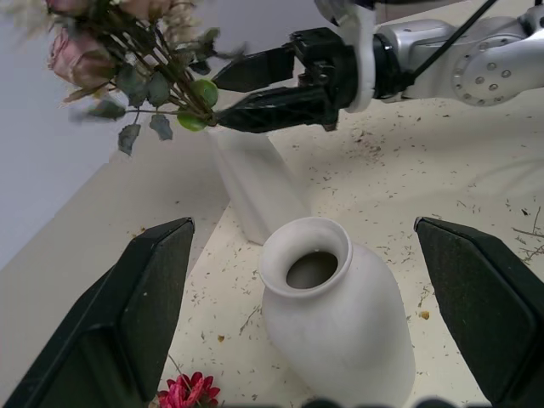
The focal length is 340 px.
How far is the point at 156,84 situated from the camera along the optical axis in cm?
26.0

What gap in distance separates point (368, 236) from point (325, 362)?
0.175 metres

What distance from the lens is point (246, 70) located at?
0.280 m

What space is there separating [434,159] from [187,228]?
0.328m

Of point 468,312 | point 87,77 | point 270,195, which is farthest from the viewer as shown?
point 270,195

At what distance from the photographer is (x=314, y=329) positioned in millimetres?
157

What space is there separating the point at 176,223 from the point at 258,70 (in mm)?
221

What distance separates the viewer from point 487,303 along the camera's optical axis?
0.070 m

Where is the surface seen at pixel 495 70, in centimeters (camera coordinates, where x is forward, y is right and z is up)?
(24.0, 16.1, 9.8)

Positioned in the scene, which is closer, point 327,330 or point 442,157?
point 327,330

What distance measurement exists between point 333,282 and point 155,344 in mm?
93

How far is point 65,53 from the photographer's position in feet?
0.731

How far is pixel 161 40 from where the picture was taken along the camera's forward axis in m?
0.249

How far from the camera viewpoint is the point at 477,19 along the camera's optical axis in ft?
0.783

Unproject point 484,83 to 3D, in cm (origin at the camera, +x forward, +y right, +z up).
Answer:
(24.7, 15.9, 9.1)

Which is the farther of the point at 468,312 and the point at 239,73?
the point at 239,73

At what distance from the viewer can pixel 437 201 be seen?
0.315 metres
